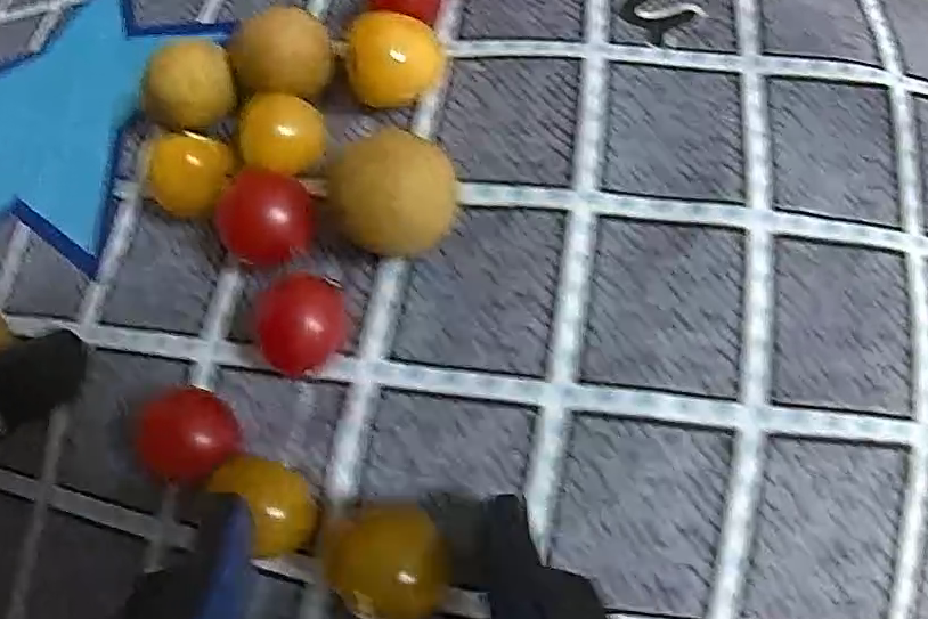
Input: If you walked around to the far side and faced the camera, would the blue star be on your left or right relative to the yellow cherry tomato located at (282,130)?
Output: right
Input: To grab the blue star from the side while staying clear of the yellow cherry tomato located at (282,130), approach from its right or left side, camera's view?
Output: left
